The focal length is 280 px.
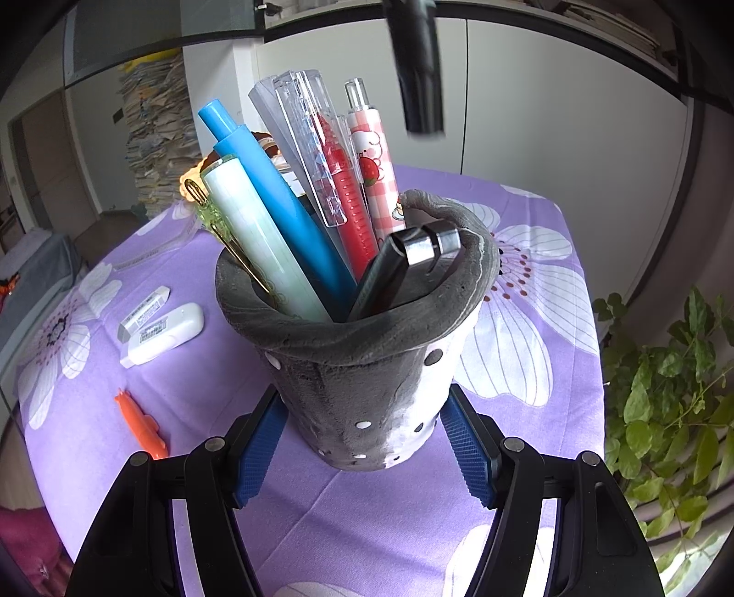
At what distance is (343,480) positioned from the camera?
0.110 metres

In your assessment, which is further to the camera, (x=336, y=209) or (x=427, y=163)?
(x=427, y=163)

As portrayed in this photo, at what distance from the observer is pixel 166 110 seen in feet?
2.241

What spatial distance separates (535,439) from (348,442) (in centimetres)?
10.0

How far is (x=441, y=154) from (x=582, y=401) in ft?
1.854

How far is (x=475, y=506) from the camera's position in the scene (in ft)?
0.317

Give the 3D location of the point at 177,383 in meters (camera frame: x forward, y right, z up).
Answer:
(0.147, -0.118, -0.044)

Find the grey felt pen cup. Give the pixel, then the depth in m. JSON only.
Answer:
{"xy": [367, 368], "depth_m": 0.051}

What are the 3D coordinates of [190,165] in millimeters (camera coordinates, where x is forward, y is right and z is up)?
(850, -688, 588)

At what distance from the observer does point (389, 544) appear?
8.8cm

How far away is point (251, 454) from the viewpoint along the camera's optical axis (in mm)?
73

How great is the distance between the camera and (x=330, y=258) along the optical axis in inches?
3.00

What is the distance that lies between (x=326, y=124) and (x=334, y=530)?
0.475 feet

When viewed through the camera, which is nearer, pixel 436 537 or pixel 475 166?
pixel 436 537

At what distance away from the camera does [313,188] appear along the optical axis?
0.069 metres

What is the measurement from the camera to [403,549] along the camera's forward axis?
0.283 ft

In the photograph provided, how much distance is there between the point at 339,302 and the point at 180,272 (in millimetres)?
233

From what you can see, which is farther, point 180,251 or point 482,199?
point 482,199
